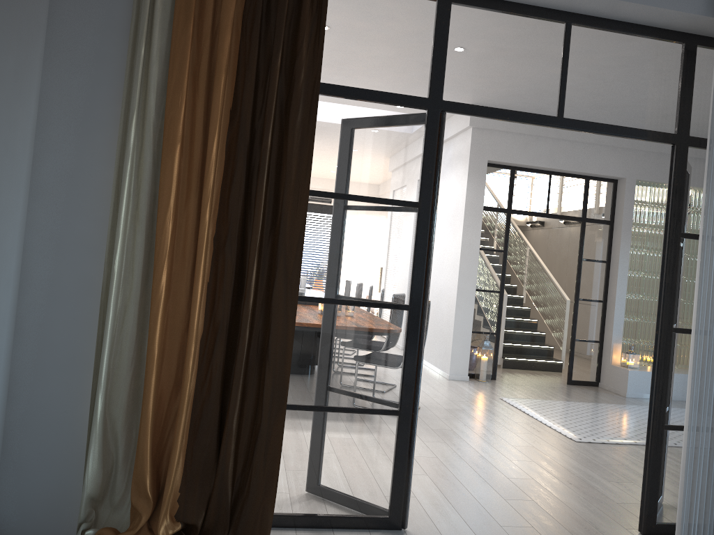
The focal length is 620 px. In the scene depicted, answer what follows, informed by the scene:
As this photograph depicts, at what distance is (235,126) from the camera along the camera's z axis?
2633 mm

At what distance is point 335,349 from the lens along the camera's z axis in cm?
301

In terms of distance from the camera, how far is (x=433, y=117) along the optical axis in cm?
309

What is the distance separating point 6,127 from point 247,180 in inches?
36.0

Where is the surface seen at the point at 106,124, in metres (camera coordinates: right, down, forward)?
(-1.06, -0.54, 2.62)

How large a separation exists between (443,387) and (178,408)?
4.81 metres

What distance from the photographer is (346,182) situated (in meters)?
3.02

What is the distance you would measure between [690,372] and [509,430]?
2.41m

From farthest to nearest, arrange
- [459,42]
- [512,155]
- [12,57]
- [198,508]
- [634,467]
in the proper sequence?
[512,155], [634,467], [459,42], [198,508], [12,57]

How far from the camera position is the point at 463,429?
5147 millimetres

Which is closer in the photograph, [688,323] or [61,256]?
[61,256]

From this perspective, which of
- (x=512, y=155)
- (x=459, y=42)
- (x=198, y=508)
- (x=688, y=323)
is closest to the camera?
(x=198, y=508)

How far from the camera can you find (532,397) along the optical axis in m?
6.84

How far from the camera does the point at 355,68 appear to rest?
303 centimetres

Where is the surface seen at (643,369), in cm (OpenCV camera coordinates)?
(354, 146, 763)

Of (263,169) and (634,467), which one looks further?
(634,467)

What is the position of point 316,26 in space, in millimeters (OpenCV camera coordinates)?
(-175, -964, 2653)

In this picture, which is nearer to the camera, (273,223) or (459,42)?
(273,223)

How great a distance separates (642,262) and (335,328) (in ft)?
20.7

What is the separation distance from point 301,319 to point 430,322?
5602 millimetres

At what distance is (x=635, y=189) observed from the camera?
8.01 meters

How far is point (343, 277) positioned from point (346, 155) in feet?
1.96

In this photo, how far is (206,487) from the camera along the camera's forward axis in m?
2.57
